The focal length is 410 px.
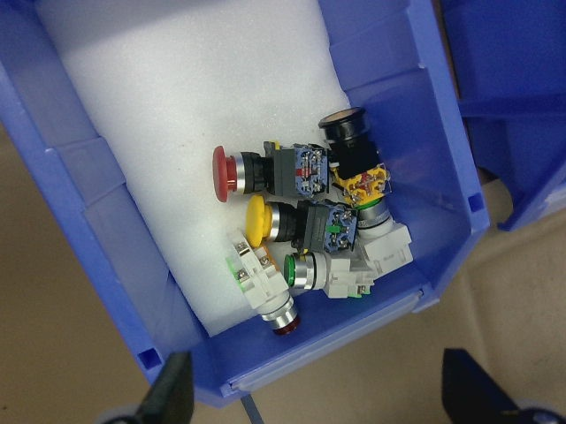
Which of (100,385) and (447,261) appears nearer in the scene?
(447,261)

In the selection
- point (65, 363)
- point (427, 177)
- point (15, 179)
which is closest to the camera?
point (427, 177)

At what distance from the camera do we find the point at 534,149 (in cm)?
28.8

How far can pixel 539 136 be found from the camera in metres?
0.278

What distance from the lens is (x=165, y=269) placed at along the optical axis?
0.963ft

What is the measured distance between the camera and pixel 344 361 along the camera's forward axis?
1.259 feet

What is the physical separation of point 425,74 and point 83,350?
312 mm

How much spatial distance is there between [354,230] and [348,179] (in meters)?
0.038

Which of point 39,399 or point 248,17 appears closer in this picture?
point 248,17

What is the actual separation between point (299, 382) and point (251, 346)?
0.099 m

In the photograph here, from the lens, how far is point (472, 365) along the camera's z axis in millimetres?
129

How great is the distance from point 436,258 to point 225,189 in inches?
5.96

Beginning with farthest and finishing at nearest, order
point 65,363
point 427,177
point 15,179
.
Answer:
point 65,363 → point 15,179 → point 427,177

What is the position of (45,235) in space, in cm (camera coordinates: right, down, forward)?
(-17.3, 1.7, 29.2)

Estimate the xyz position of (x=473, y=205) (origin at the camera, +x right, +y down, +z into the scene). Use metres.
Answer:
(0.102, -0.003, 0.223)

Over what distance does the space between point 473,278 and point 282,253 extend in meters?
0.209

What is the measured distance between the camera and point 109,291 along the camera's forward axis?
19.7 centimetres

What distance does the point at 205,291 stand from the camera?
0.313 m

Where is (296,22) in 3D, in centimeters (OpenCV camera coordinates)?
(0.7, -13.5, 29.1)

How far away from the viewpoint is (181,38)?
0.904 ft

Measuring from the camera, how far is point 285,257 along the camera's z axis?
0.304 meters

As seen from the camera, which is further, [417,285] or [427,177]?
[417,285]

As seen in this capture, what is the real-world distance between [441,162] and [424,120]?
25 millimetres
